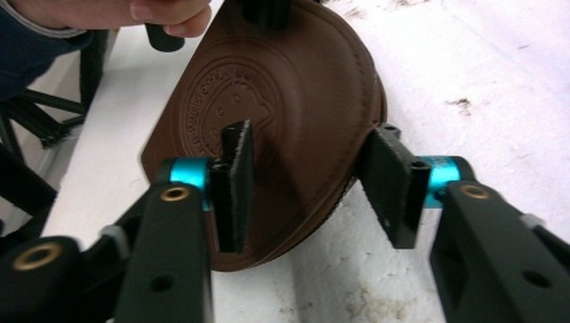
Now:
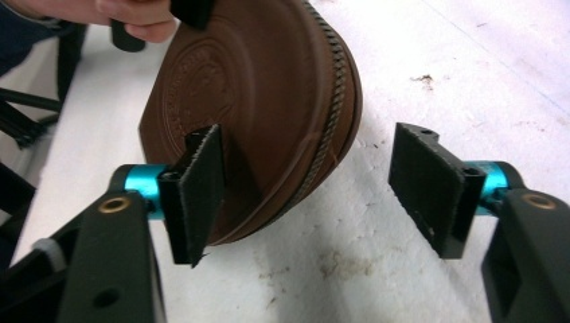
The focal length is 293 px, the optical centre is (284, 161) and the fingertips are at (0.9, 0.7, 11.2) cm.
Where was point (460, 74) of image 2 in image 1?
[501, 99]
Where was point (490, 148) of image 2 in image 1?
[538, 183]
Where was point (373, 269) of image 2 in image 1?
[405, 313]
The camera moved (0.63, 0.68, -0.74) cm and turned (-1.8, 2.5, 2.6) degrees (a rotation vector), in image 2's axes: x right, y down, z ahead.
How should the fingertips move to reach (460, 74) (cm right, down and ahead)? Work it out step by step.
Same point in image 1: (501, 99)
Lens distortion: small
Corrected for the turn = (501, 99) rotated by (1.8, -2.5, -2.6) degrees = (480, 82)
Parallax in x = 480 - 460 = 20 px
Pixels from centre = 480 - 284 = 196 px
Depth = (focal length · move right - pixels from centre · move ahead) / parallax = (293 · 0.63 - 196 · (-0.74)) / 20 = (184.59 - (-145.04)) / 20 = 329.63 / 20 = 16.5 cm
Right of the camera = (x - centre x) · depth / focal length = (460 - 284) · 16.5 / 293 = 9.9 cm
Down from the camera = (y - centre y) · depth / focal length = (74 - 161) · 16.5 / 293 = -4.9 cm
Offset = (right, down, depth) - fingertips = (9.9, -4.9, 16.5) - (0.9, 0.7, 11.2) = (9.0, -5.6, 5.3) cm
Is that point where the fingertips would close? no
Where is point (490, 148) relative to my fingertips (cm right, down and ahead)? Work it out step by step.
Same point in image 1: (538, 183)
Lens distortion: small
Corrected for the turn = (538, 183) rotated by (1.8, -2.5, -2.6) degrees = (517, 162)
Parallax in x = 517 - 490 = 27 px
Pixels from centre = 517 - 284 = 233 px
Depth = (focal length · move right - pixels from centre · move ahead) / parallax = (293 · 0.63 - 233 · (-0.74)) / 27 = (184.59 - (-172.42)) / 27 = 357.01 / 27 = 13.2 cm
Right of the camera = (x - centre x) · depth / focal length = (490 - 284) · 13.2 / 293 = 9.3 cm
Down from the camera = (y - centre y) · depth / focal length = (148 - 161) · 13.2 / 293 = -0.6 cm
Offset = (right, down, depth) - fingertips = (9.3, -0.6, 13.2) - (0.9, 0.7, 11.2) = (8.4, -1.3, 2.0) cm
Is that point where the fingertips would close? no
